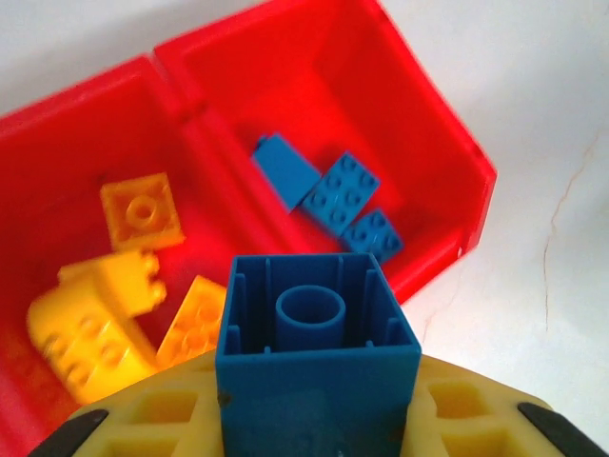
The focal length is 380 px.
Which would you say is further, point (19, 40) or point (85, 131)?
point (19, 40)

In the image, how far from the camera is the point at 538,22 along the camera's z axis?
33.8 cm

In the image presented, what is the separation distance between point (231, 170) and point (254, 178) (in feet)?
0.035

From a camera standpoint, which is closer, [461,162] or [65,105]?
[65,105]

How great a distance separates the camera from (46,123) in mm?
156

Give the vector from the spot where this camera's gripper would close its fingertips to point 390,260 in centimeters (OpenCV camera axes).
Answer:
(5.3, -1.4, 14.4)

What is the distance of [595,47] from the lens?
1.147 feet

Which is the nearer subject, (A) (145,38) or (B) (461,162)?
(B) (461,162)

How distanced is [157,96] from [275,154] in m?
0.075

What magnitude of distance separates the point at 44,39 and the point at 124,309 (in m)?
0.183

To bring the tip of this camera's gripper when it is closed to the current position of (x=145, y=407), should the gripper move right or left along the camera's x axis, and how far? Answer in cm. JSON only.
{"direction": "left", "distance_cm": 2.9}

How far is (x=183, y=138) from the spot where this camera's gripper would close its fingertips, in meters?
0.120

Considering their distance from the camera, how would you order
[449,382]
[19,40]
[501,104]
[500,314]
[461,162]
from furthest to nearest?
[501,104] > [500,314] > [19,40] > [461,162] > [449,382]

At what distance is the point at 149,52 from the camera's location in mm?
248

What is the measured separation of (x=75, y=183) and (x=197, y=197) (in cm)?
6.8

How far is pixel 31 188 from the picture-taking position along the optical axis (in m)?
0.192

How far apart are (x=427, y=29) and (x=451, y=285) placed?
0.685ft

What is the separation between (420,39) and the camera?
30.2cm

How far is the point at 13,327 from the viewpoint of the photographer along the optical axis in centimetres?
15.8

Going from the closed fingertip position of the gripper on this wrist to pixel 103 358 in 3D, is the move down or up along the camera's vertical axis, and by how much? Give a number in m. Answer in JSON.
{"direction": "down", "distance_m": 0.024}

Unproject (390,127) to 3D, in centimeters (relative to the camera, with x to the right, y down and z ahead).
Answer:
(5.4, -6.4, 23.8)

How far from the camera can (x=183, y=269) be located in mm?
229

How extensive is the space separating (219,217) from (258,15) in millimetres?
104

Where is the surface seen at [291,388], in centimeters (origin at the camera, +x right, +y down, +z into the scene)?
(-0.2, 2.5, 5.9)

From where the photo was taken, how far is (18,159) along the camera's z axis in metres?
0.165

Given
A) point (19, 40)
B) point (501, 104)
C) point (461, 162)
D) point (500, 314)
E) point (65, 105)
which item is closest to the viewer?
point (65, 105)

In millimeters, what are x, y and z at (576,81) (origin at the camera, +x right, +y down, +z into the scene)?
(247, -133, 337)
